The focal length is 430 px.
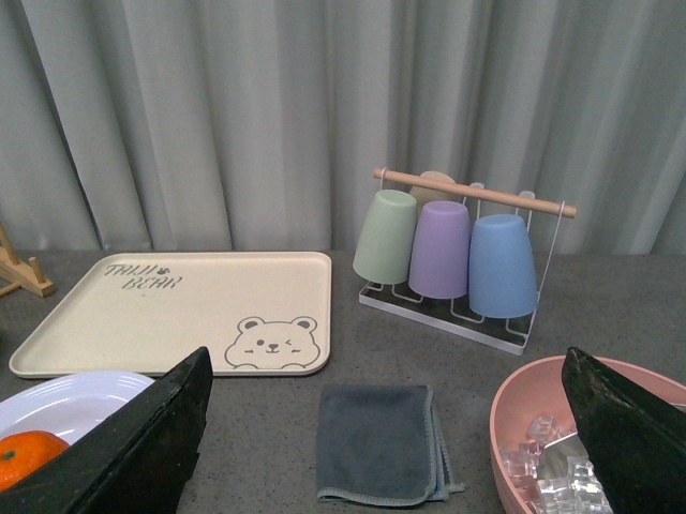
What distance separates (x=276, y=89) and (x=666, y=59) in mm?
565

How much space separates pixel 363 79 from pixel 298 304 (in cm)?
33.9

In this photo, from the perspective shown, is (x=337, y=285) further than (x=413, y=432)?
Yes

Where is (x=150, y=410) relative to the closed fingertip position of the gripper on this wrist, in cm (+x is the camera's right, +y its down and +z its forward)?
(-4.2, 0.4, -2.5)

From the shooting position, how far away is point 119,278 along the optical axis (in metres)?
0.67

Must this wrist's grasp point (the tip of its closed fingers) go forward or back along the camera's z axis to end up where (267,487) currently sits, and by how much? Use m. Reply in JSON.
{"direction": "forward", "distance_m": 0.278}

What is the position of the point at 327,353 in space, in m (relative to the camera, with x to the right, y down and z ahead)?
(-0.019, 0.110, 0.513)

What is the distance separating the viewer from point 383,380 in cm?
48.8

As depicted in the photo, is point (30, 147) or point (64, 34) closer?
point (64, 34)

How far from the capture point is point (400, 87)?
638mm

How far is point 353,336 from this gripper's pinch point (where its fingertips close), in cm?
45.7

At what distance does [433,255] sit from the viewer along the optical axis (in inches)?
20.19

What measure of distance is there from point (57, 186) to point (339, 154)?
1.508 ft

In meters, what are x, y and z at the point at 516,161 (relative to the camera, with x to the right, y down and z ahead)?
(0.275, -0.162, 0.678)

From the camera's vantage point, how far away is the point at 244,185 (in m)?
0.70

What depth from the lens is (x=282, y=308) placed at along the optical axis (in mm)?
600

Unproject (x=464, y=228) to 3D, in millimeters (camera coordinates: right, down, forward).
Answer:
(142, -40, 500)

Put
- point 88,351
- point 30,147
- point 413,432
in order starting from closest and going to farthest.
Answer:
point 413,432
point 88,351
point 30,147

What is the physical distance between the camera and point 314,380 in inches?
19.22

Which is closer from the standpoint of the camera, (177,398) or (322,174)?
(177,398)

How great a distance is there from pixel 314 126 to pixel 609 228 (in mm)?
544

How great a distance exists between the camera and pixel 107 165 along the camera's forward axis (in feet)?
2.15

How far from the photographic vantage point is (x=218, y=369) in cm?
48.9

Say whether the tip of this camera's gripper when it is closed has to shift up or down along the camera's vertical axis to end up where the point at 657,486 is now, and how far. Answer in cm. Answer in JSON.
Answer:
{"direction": "down", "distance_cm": 1.7}

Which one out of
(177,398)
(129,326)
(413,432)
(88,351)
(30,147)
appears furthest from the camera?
(30,147)

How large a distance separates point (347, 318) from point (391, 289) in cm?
8.3

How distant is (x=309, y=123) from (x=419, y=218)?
247 mm
